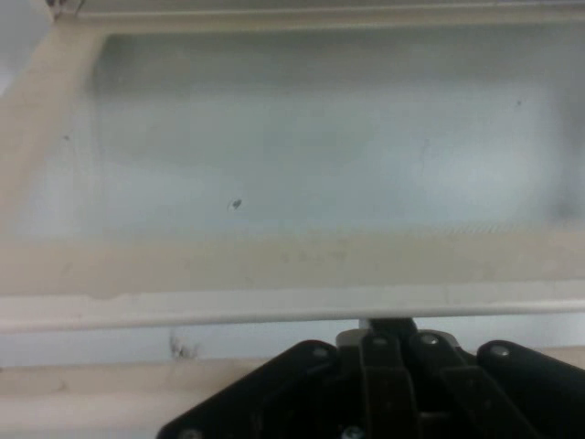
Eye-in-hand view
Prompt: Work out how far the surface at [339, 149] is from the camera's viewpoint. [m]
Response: About 0.348 m from the camera.

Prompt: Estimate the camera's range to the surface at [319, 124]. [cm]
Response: Maybe 34.9 cm.

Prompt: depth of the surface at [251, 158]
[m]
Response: 0.347 m or so.

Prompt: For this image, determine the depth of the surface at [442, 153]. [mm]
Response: The depth is 348 mm.

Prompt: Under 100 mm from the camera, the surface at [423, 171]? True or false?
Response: False

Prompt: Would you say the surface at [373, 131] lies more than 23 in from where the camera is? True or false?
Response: False

